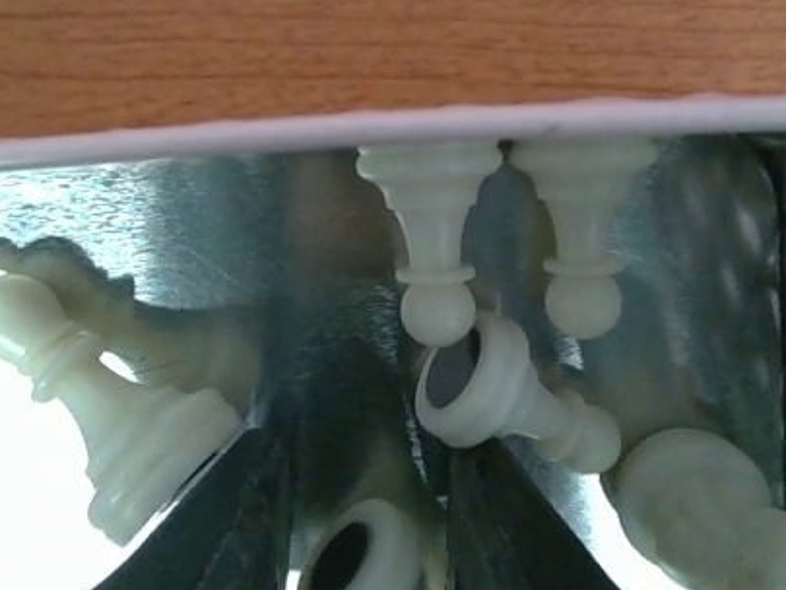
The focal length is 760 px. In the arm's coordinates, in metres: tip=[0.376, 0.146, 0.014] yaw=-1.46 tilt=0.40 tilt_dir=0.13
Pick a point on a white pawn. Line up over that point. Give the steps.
White pawn: at (148, 435)
Spot straight below the gripper: (377, 457)
Error right in the image ≈ -0.026 m
Error up in the image ≈ 0.007 m
Image right, in the arm's axes = (cos(yaw), sin(yaw)) = (cos(-1.46), sin(-1.46)) = (0.111, -0.994)
Image up, in the arm's axes = (-sin(yaw), cos(yaw)) = (0.994, 0.111)
Move = error right × image right + error up × image up = -0.026 × (0.111, -0.994) + 0.007 × (0.994, 0.111) = (0.004, 0.027) m
New position = tip + move = (0.376, 0.146) + (0.004, 0.027) = (0.380, 0.173) m
Distance to move = √(0.004² + 0.027²) = 0.027 m
Lined up before moving (within 0.02 m)? 0.027 ≥ 0.02, so no
